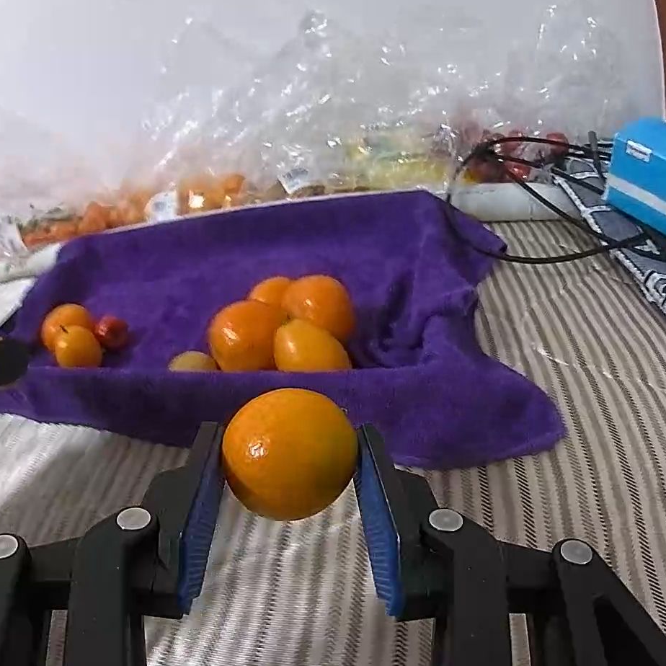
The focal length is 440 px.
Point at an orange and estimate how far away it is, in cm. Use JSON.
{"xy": [290, 445], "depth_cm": 10.0}
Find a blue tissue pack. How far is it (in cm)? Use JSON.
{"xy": [659, 178], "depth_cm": 20.2}
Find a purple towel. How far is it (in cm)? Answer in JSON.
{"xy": [447, 406], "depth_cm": 16.2}
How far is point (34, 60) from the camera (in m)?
0.47
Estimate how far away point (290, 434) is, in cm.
10.1
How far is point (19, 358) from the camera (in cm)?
17.3
